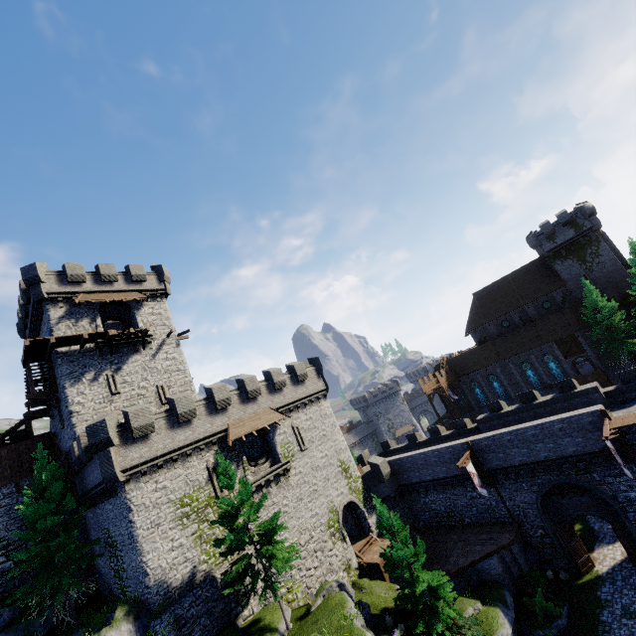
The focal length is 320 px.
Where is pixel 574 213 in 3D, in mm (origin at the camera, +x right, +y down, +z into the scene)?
(34408, -14043, 42594)

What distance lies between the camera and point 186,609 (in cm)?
1833

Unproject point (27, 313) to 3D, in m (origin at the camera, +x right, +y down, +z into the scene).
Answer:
(-26.64, -0.41, 29.14)

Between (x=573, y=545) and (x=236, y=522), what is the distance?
82.4ft

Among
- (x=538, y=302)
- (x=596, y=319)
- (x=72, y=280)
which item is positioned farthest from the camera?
(x=538, y=302)

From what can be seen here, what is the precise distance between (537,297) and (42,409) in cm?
6044

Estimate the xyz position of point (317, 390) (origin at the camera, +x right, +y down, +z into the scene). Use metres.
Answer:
(-0.05, 7.49, 33.06)

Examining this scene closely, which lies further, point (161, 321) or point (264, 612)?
point (161, 321)

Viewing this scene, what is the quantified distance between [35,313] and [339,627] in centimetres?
3250

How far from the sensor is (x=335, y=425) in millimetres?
32844

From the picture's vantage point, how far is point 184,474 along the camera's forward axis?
22.0 m

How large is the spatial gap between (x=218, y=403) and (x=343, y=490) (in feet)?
48.0

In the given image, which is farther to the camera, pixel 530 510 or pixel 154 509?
pixel 530 510

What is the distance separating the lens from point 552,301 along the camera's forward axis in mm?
45719

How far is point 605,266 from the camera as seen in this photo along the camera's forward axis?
41594 mm

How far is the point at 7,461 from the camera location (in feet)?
85.7

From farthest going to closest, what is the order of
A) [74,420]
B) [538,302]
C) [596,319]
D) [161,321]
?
[538,302], [596,319], [161,321], [74,420]

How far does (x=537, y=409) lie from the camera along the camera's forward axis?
89.2 ft

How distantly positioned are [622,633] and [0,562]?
4120 cm

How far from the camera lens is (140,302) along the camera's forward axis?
31.6 m

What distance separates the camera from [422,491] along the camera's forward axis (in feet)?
104

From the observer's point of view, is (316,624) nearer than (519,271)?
Yes

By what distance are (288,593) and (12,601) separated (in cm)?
2011
